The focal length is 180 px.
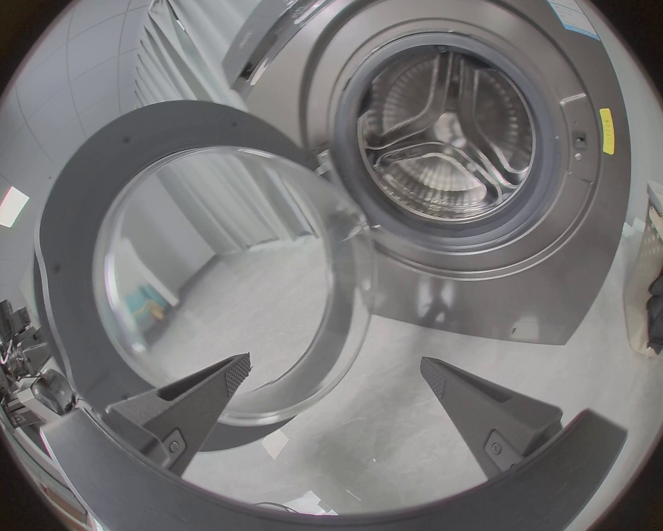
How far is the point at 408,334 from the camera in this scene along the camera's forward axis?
52.1cm

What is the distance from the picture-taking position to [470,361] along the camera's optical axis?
1.190 feet

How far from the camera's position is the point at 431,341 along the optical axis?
46.3 cm

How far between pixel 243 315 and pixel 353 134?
3.834 feet

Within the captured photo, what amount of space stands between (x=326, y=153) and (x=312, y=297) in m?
0.722

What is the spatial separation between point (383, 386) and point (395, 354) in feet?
0.331

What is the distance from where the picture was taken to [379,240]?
1.211ft

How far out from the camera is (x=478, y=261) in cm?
25.9

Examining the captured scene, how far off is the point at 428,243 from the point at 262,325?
90.6 centimetres

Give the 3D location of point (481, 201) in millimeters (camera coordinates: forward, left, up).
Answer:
(390, -400, 170)

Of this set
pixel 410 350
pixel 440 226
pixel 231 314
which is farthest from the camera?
pixel 231 314

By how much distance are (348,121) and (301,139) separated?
105mm

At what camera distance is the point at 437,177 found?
439 mm

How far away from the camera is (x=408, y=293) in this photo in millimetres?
424

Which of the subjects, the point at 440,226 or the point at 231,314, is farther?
the point at 231,314

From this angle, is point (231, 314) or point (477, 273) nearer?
point (477, 273)

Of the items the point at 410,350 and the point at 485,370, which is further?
the point at 410,350

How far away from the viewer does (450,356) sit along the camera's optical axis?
0.403m

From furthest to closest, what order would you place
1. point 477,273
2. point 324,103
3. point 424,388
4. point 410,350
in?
point 410,350, point 424,388, point 477,273, point 324,103

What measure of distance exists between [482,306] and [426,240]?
0.192m

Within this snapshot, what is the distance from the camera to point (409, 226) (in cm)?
32.6

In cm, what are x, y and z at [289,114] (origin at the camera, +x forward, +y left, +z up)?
(26.2, 7.4, 26.5)

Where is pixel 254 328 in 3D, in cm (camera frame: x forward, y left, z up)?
(93.7, 42.2, -34.8)
